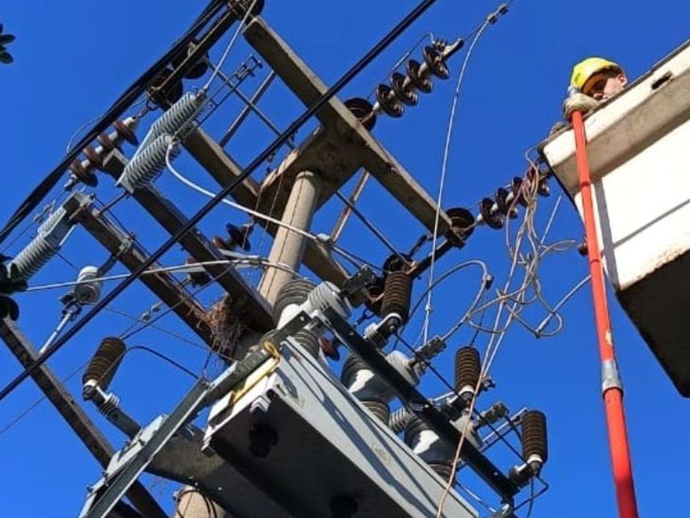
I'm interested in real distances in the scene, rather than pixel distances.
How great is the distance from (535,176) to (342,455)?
1.56 m

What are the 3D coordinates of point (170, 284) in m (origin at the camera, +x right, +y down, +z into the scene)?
(-1.29, 0.19, 8.18)

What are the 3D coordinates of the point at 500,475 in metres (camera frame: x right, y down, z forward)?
(0.87, 1.22, 6.11)

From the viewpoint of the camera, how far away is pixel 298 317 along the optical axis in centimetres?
555

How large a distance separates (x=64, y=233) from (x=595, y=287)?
233 inches

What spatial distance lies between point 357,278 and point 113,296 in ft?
7.05

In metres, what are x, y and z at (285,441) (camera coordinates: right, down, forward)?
(-0.27, 0.83, 4.99)

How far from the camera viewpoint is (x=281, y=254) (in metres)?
7.66

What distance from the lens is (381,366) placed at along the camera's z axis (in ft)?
19.4

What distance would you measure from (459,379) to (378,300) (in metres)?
2.20

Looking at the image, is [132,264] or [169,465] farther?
[132,264]

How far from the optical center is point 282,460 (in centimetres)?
511

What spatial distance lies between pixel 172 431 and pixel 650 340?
265cm

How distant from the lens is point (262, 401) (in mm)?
4807

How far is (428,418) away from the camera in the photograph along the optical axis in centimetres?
604

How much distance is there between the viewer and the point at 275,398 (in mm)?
4843

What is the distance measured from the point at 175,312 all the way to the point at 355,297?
4.47 ft

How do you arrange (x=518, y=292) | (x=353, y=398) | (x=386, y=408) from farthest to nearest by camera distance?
(x=386, y=408) > (x=353, y=398) > (x=518, y=292)

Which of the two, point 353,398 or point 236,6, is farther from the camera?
point 236,6

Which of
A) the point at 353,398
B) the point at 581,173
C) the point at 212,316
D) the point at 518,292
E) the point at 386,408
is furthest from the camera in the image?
the point at 212,316

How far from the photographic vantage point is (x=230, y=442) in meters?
5.07

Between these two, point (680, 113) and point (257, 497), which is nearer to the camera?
point (680, 113)

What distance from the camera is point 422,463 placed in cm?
550
